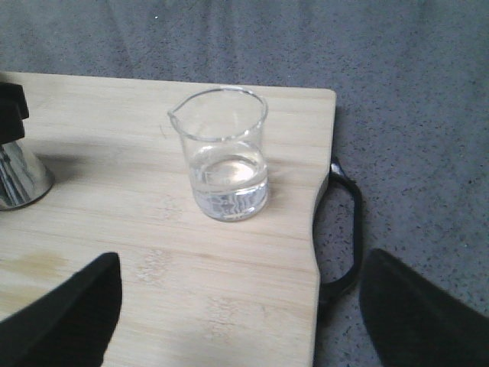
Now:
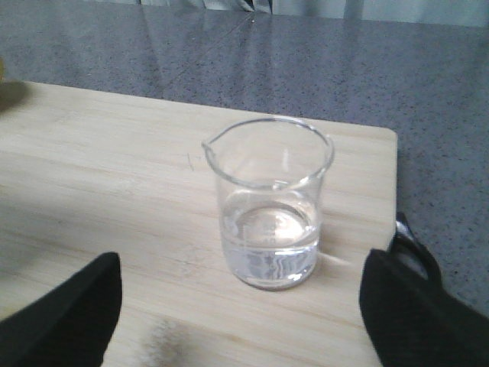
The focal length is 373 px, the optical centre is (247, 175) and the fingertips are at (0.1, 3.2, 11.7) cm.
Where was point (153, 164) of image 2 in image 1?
[130, 136]
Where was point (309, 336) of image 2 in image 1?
[261, 249]
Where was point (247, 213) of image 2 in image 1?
[210, 166]
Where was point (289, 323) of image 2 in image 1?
[246, 242]
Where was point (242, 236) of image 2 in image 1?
[205, 180]
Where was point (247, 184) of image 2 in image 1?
[205, 139]
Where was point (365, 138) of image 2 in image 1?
[309, 99]
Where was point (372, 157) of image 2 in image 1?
[314, 115]
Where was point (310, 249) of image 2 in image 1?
[260, 188]
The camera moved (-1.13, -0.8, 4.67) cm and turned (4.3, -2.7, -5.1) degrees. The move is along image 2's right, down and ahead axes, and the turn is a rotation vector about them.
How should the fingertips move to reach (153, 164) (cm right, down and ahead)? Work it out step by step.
In image 1: (130, 136)
Lens distortion: small
Without the rotation = (130, 136) rotated by (-4.3, 2.7, 5.1) degrees = (152, 155)
Parallax in y = 155 - 164 = -9 px, too small to triangulate
Depth ≈ 24.0 cm
Right of the camera = (x - centre x) × depth / focal length = (153 - 247) × 24.0 / 373 = -6.0 cm
Down from the camera = (y - centre y) × depth / focal length = (164 - 175) × 24.0 / 373 = -0.7 cm
Offset = (right, down, depth) - fingertips = (-6.0, -0.7, 24.0) - (0.1, 3.2, 11.7) = (-6.1, -3.9, 12.3) cm
Would closing now pinch that exact spot? no
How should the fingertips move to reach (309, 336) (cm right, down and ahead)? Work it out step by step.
In image 1: (261, 249)
Lens distortion: small
Without the rotation = (261, 249) rotated by (-4.3, 2.7, 5.1) degrees = (271, 281)
Parallax in y = 281 - 336 = -55 px
Pixels from centre = 281 - 175 = 106 px
Depth = (focal length × move down - pixels from centre × move ahead) / parallax = (373 × (-0.8) - 106 × 4.67) / (-55) = (-298.4 - 495.02) / (-55) = -793.42 / (-55) = 14.4 cm
Right of the camera = (x - centre x) × depth / focal length = (309 - 247) × 14.4 / 373 = 2.4 cm
Down from the camera = (y - centre y) × depth / focal length = (336 - 175) × 14.4 / 373 = 6.2 cm
Offset = (right, down, depth) - fingertips = (2.4, 6.2, 14.4) - (0.1, 3.2, 11.7) = (2.3, 3.0, 2.7) cm
Would closing now pinch that exact spot? no
